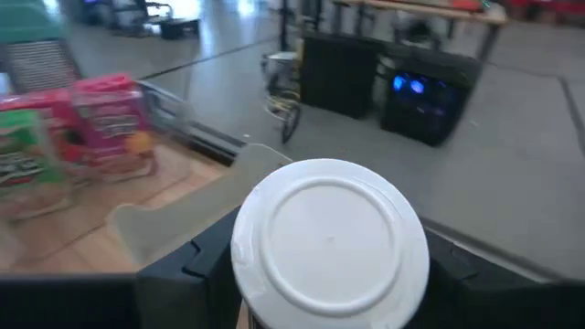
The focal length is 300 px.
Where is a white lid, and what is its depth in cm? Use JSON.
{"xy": [330, 252], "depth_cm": 6.5}
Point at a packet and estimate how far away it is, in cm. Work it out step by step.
Pixel: (33, 179)
Endpoints: (35, 111), (35, 215)
Apparent span = 215 − 111 = 104 px
True span ≈ 12.3 cm
Distance from the camera = focal length × true span ÷ apparent span = 300 × 12.3 ÷ 104 = 35.5 cm
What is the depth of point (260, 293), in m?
0.062
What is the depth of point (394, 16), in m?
3.076
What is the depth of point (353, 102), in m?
2.418
